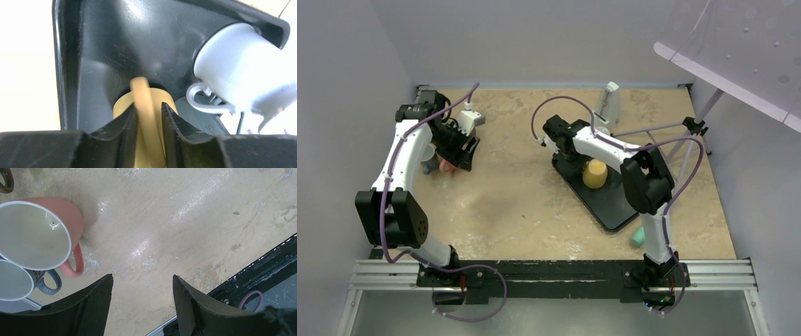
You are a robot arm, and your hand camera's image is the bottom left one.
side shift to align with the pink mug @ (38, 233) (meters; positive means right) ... -0.155
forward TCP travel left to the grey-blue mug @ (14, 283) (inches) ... 1.1
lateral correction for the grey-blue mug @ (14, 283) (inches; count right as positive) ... -7.3
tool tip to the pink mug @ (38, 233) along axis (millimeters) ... 86
